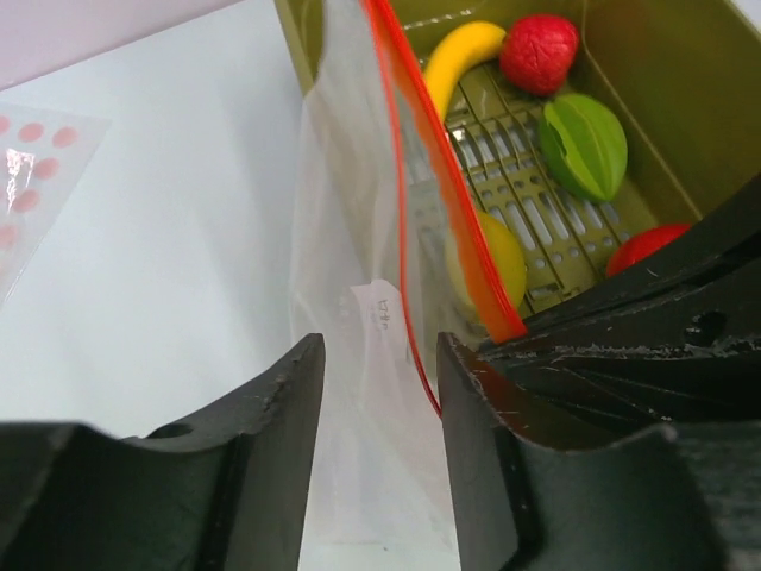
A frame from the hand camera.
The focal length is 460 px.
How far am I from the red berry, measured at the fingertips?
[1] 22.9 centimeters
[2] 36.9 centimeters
2
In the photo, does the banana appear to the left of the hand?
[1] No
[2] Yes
1
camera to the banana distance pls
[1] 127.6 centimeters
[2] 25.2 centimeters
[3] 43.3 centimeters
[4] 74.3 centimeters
3
